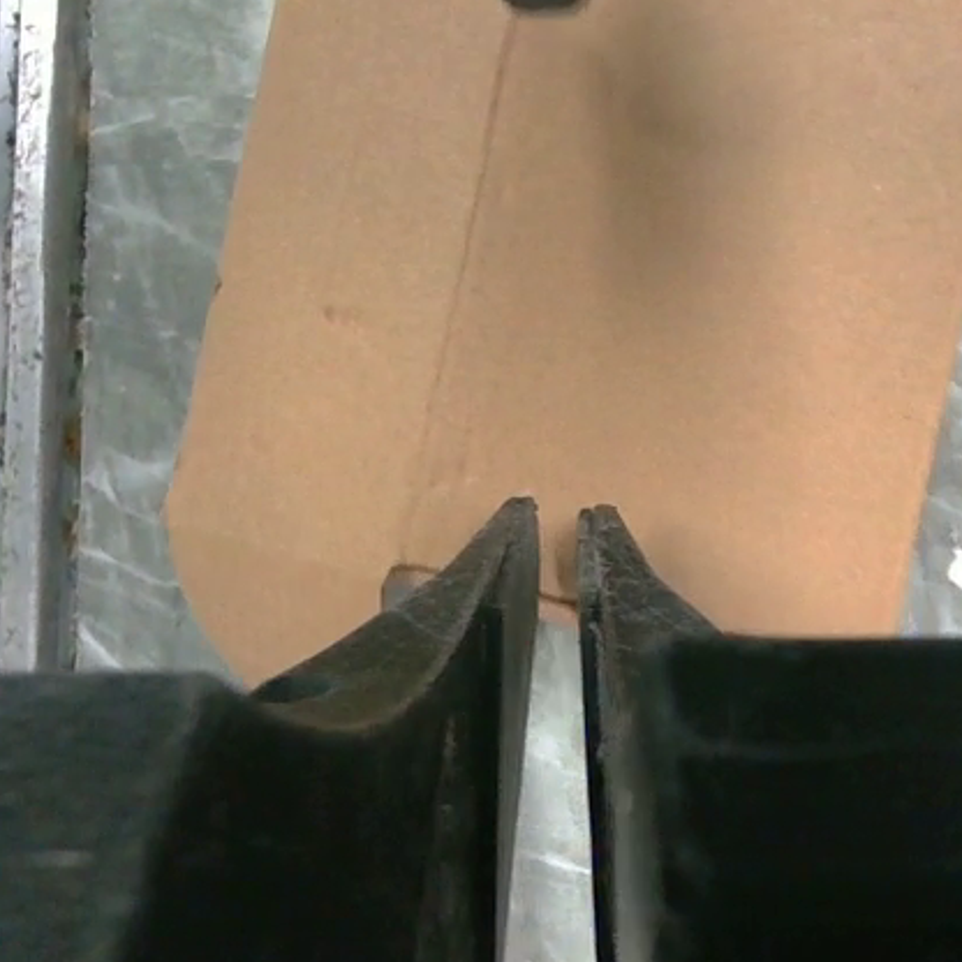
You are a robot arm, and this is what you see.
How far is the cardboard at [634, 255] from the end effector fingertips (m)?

About 0.050 m straight-line.

